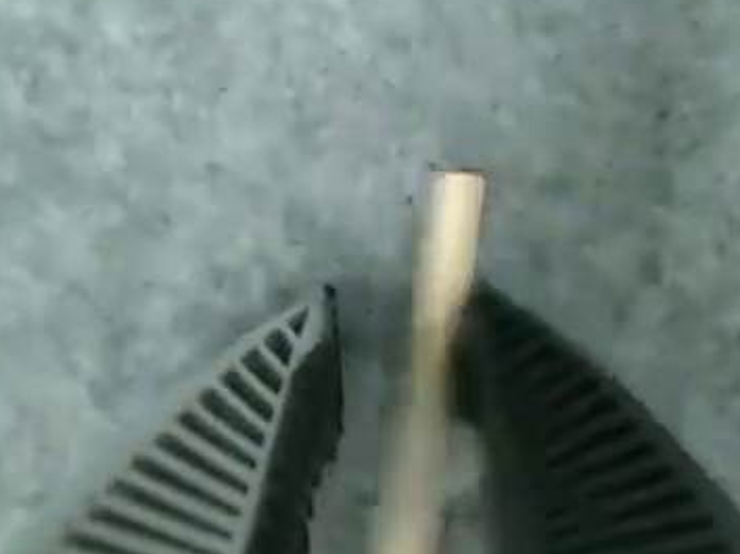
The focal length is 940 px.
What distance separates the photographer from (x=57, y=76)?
0.114m

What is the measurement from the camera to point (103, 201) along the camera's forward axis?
4.60 inches

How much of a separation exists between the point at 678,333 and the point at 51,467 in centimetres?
8.5

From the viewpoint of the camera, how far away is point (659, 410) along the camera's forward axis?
13.4 centimetres

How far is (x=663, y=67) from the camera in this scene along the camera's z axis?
0.128 m

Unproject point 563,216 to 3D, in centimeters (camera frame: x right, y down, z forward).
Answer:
(2.7, -0.8, 12.8)

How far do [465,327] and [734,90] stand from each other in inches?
2.09

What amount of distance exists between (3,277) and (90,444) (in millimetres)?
23

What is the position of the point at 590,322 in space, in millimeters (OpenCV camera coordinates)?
(31, 6, 131)

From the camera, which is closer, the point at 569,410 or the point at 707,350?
the point at 569,410

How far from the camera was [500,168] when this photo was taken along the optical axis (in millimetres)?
125

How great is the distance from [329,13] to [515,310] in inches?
1.75

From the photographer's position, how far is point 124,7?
0.114 m

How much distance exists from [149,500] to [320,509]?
38mm

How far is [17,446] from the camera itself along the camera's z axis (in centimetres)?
11.9

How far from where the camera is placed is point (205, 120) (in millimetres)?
118

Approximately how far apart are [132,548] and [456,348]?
50mm

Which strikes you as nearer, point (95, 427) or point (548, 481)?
point (548, 481)

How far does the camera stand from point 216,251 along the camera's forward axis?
4.72 inches

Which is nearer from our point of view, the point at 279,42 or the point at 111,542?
the point at 111,542

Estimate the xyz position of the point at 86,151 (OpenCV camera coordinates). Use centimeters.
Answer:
(-3.4, -1.5, 11.6)
